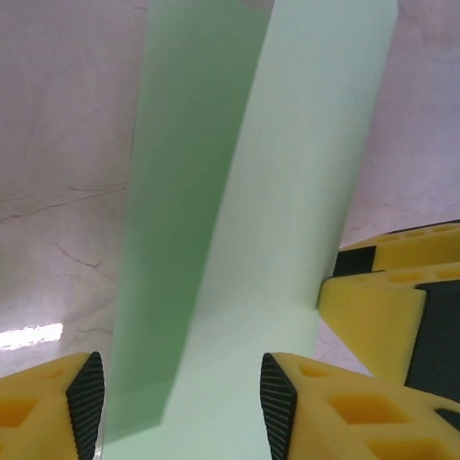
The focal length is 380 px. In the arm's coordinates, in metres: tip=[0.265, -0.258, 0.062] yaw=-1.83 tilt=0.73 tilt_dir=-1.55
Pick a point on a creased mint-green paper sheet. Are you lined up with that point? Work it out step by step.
Creased mint-green paper sheet: at (193, 82)
Where the gripper would land, going straight down: (90, 307)
Gap right in the picture ≈ 0.043 m
Gap up in the picture ≈ 0.072 m
Picture right, in the arm's axes = (cos(yaw), sin(yaw)) = (cos(-1.83), sin(-1.83)) = (-0.256, -0.967)
Picture up, in the arm's axes = (-sin(yaw), cos(yaw)) = (0.967, -0.256)
Move = gap right × picture right + gap up × picture up = 0.043 × (-0.256, -0.967) + 0.072 × (0.967, -0.256) = (0.059, -0.060) m
Goal = tip + move = (0.265, -0.258) + (0.059, -0.060) = (0.324, -0.318) m
Distance to move = √(0.059² + (-0.060)²) = 0.084 m
Lined up (within 0.02 m)? 0.084 ≥ 0.02, so no
